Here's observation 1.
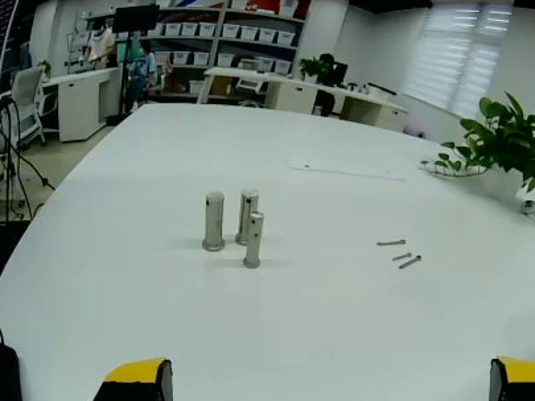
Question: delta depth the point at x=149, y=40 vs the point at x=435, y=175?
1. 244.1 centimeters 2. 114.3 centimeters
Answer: 1.

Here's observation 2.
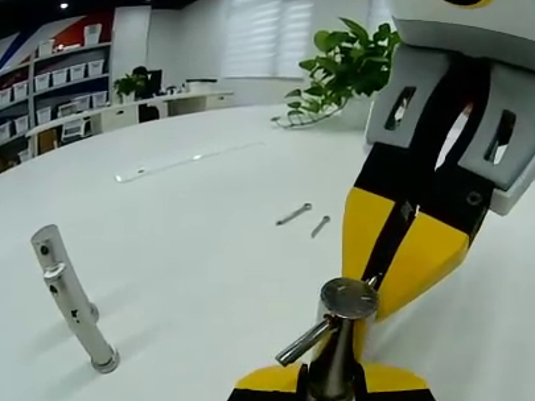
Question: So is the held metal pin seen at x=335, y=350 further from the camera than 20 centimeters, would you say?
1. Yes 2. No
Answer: 2.

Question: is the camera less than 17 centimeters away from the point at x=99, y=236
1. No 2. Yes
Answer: 1.

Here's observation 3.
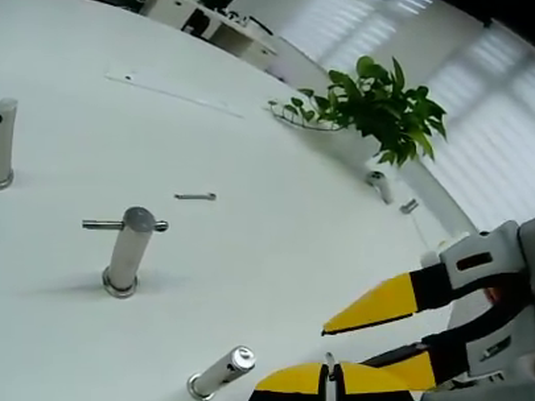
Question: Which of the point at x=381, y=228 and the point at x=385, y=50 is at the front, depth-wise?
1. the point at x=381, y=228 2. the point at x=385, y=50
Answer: 1.

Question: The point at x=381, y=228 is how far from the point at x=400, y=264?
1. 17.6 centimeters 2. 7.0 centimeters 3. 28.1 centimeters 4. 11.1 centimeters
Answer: 4.

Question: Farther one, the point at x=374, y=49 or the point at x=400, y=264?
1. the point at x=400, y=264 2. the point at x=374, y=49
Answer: 2.

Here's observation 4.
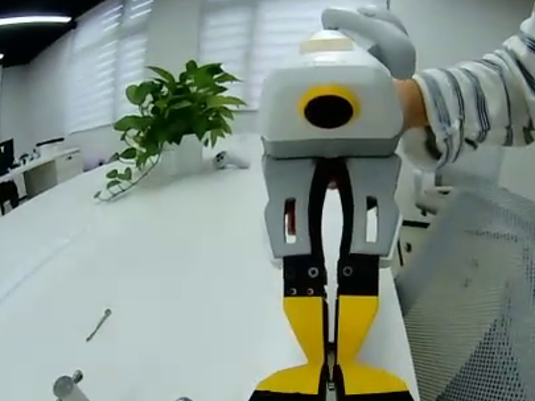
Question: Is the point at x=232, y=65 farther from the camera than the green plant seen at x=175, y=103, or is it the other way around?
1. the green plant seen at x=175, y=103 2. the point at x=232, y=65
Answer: 2.

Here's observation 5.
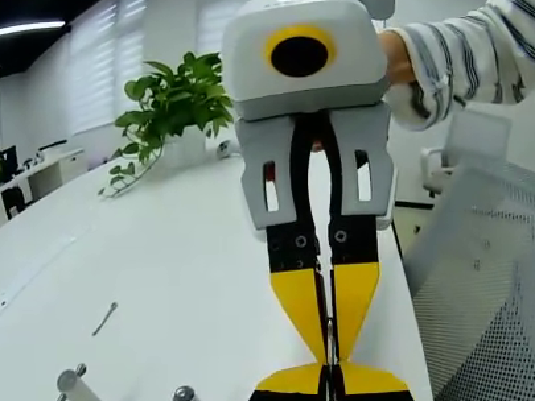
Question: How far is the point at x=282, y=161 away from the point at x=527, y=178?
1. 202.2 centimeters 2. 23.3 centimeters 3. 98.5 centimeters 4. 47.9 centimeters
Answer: 2.

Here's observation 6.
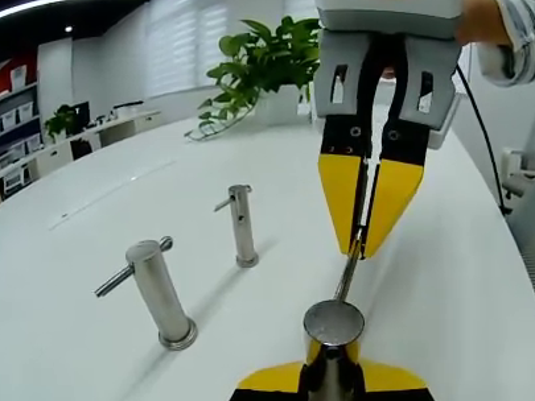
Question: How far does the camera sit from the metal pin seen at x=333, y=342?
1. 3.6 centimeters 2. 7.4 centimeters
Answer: 2.

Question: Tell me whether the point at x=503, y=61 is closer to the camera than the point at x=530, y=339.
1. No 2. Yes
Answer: 1.

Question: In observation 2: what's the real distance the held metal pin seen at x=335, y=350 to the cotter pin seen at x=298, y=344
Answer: 1.8 centimeters.

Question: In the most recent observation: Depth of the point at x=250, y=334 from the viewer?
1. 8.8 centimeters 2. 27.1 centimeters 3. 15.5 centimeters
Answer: 3.

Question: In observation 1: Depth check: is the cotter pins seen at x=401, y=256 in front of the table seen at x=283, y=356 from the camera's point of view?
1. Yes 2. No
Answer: 2.

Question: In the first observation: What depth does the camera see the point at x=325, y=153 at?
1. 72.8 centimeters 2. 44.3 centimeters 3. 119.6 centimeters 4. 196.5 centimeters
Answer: 1.

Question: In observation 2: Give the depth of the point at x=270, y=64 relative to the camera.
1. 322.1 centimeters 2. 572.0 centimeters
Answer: 1.

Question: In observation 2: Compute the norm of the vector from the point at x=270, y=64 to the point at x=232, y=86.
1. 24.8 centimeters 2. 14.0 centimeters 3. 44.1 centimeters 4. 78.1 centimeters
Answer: 4.

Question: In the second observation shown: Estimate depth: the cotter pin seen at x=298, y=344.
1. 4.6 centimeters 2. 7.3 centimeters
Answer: 2.

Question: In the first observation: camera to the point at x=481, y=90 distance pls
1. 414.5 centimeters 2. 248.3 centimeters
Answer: 2.

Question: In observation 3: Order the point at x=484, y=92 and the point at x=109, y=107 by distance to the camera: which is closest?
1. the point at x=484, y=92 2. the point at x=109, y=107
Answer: 2.

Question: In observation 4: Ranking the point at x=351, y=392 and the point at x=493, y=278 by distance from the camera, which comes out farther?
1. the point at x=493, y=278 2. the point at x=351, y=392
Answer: 1.

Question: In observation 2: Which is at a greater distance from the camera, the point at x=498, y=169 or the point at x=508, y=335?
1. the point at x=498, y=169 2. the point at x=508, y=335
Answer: 2.

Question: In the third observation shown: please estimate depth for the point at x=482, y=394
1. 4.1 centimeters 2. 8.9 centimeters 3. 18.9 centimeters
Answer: 3.

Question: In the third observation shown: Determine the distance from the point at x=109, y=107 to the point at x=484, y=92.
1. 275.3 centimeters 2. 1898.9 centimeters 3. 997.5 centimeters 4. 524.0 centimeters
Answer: 1.

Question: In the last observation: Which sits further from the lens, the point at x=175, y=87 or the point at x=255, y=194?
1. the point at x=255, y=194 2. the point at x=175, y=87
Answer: 2.

